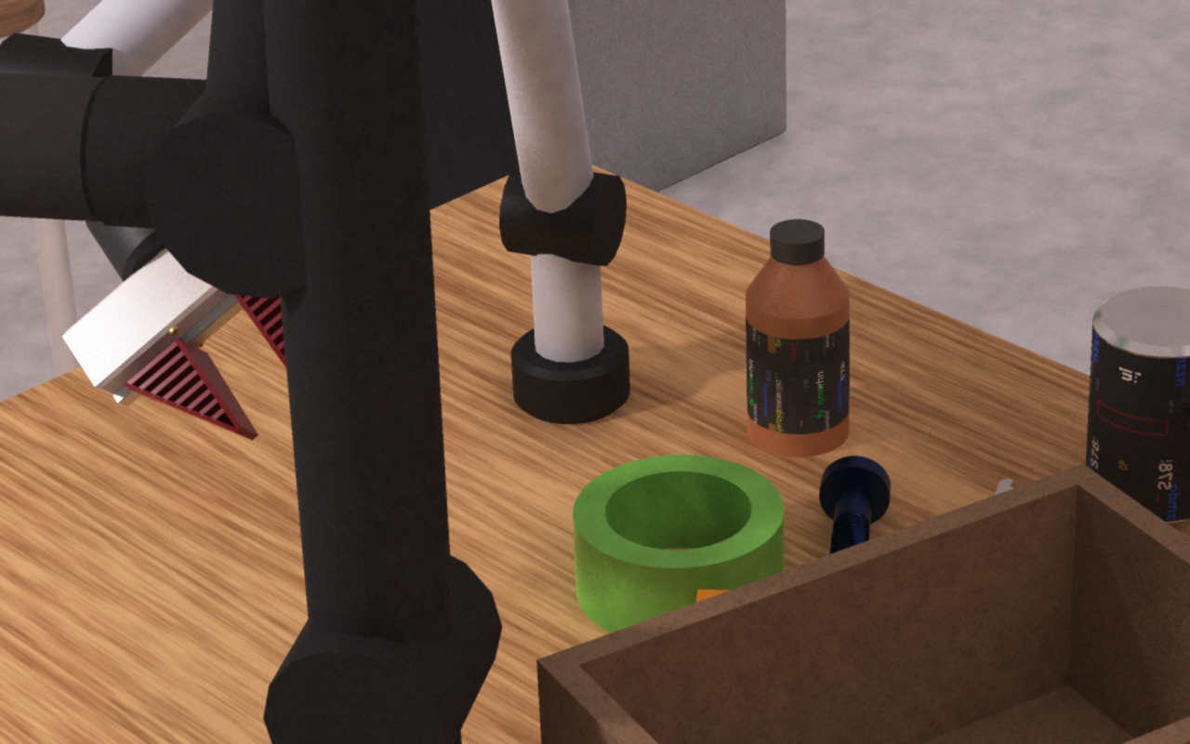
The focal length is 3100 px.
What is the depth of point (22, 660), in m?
1.585
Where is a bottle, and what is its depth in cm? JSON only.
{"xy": [798, 347], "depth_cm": 169.5}
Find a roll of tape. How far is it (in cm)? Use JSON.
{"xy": [671, 520], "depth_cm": 164.6}
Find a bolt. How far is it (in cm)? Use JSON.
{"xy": [853, 498], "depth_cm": 163.7}
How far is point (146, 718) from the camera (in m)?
1.538
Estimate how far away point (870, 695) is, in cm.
145.9
